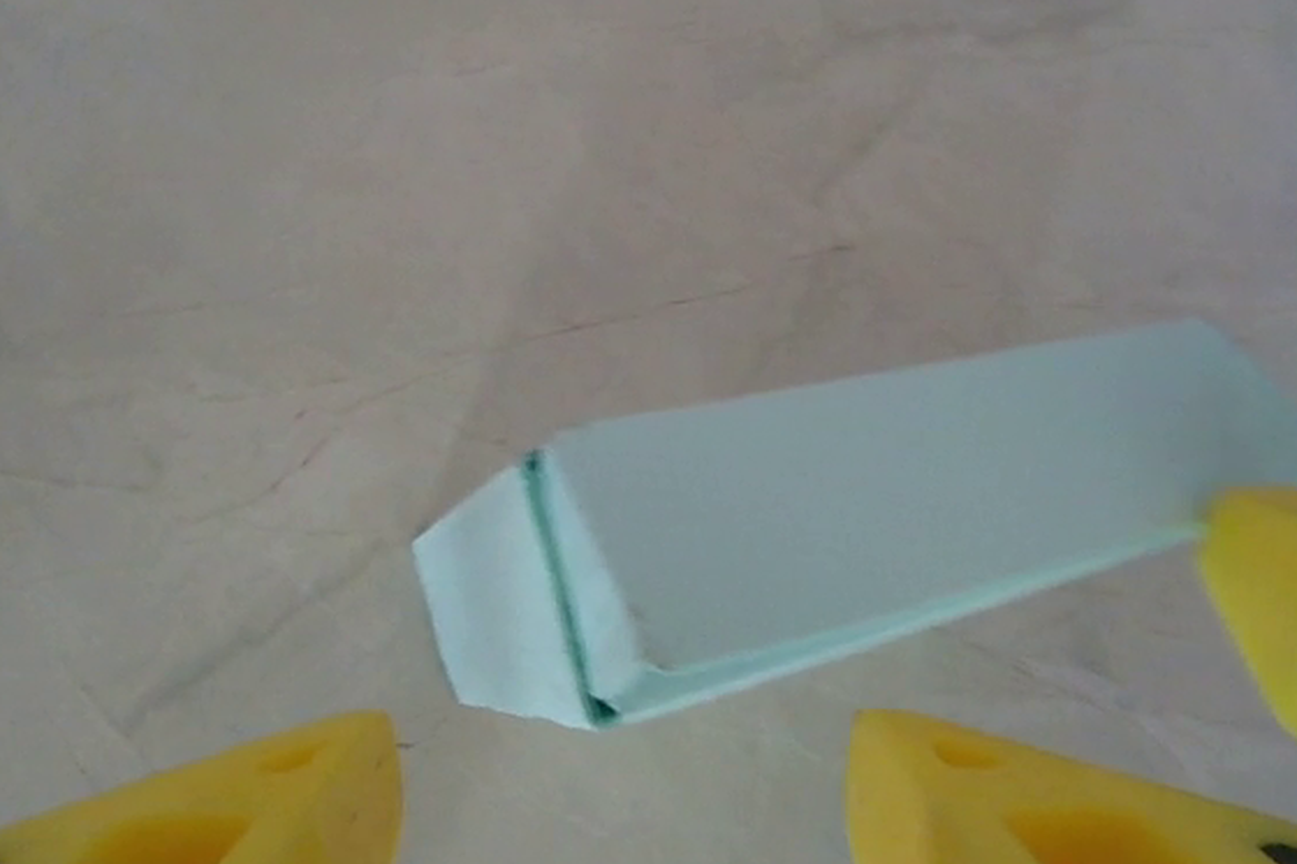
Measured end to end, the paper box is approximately 18.3 cm.
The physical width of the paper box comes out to 4.0 cm.
